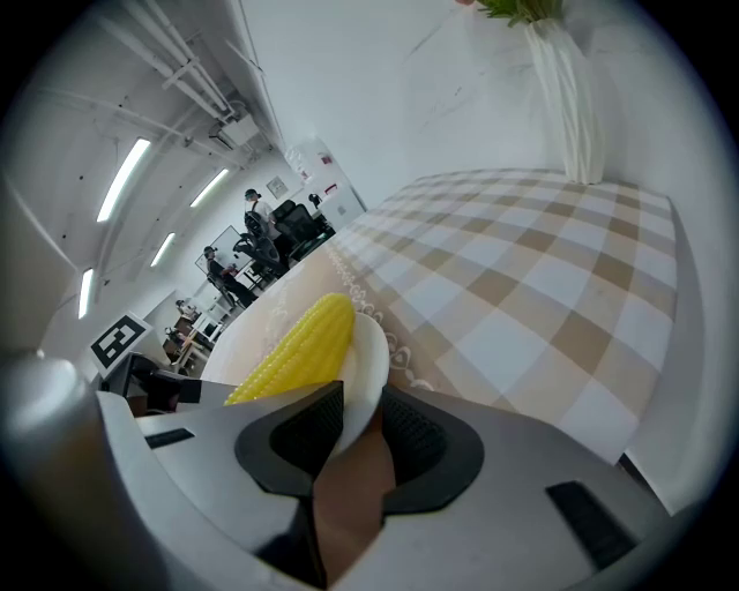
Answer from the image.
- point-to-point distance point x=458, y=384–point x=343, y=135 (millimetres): 1110
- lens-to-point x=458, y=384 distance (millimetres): 88
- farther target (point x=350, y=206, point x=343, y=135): point x=350, y=206
